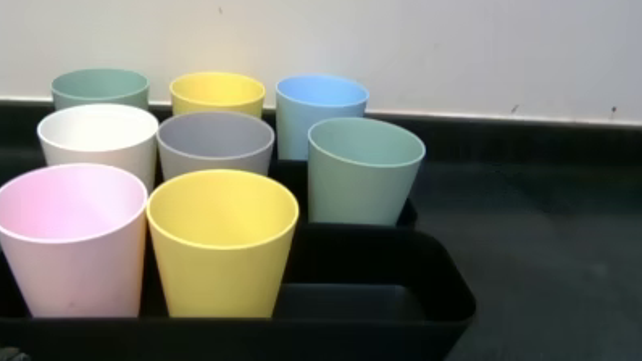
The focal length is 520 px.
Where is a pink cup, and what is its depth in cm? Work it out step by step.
Pixel: (66, 208)
Edge pixels: (67, 165), (67, 316)
Size in pixels = 316 − 165 = 151 px
Actual size ≈ 8.0 cm
Distance from the camera = focal length × actual size ÷ size in pixels = 520 × 8.0 ÷ 151 = 27.5 cm
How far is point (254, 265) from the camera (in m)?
0.240
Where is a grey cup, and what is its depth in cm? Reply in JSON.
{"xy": [210, 141], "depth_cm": 36.9}
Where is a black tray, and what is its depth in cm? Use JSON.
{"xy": [375, 302], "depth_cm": 34.0}
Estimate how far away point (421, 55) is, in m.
0.465
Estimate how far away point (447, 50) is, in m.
0.465
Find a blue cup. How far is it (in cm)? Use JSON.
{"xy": [325, 91], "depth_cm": 45.9}
